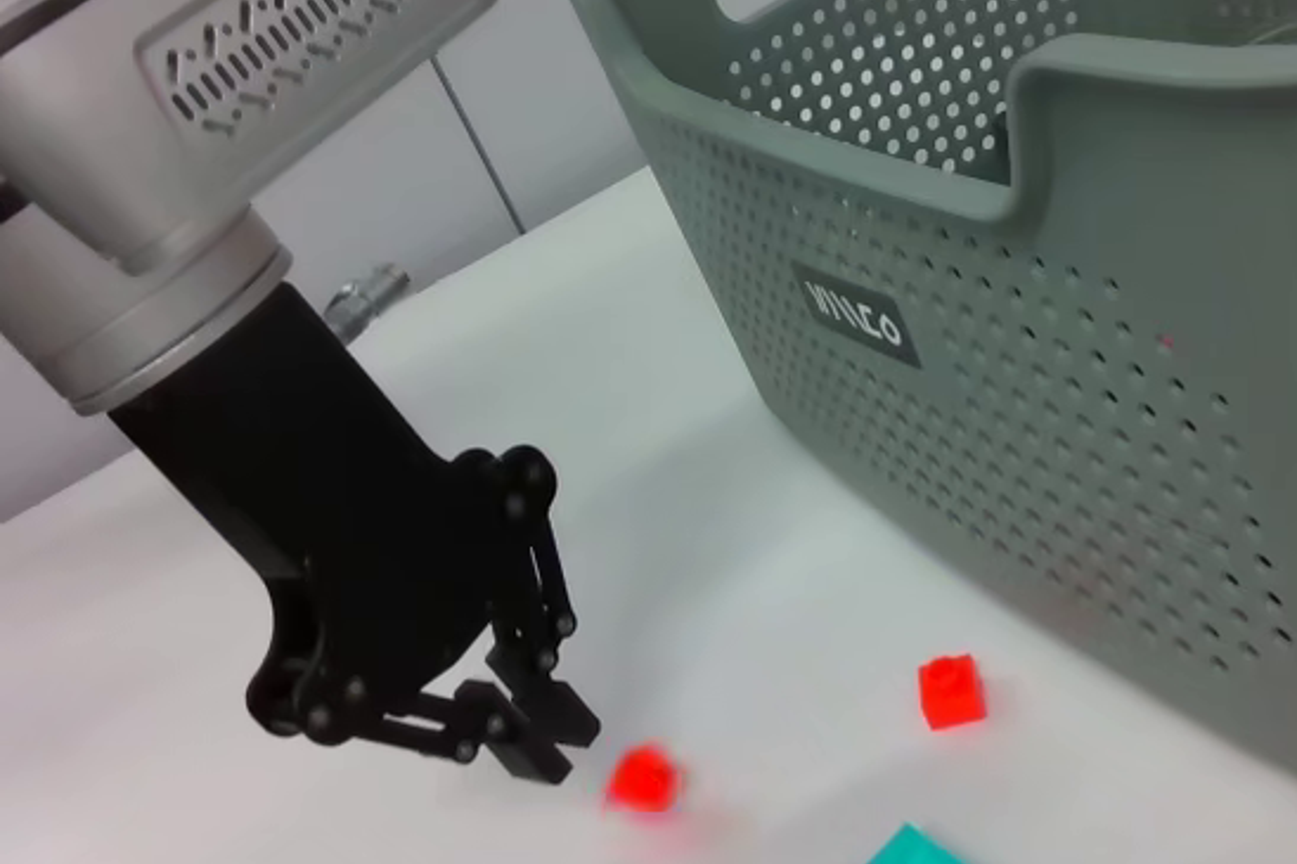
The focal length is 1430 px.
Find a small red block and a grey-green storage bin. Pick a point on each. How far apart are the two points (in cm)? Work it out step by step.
Small red block: at (950, 680), depth ≈ 38.5 cm
Grey-green storage bin: at (1170, 365), depth ≈ 26.7 cm
Offset across the image ≈ 9.1 cm
Depth offset = 38.5 - 26.7 = 11.8 cm
Straight-line distance = √(offset across the image² + depth offset²) = √(9.1² + 11.8²) = 14.9 cm
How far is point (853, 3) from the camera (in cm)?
53.5
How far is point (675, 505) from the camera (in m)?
0.514
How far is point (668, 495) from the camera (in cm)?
52.1
